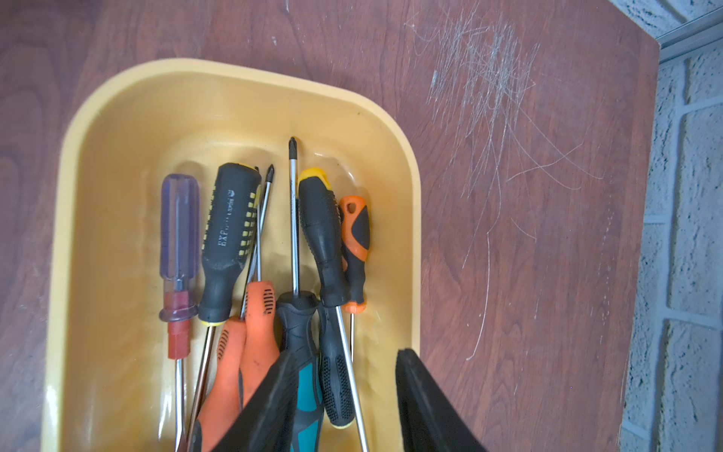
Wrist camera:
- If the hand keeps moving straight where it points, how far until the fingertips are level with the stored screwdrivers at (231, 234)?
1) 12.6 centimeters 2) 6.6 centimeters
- 2
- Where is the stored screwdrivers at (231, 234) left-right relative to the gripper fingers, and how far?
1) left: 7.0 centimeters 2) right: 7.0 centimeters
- 1
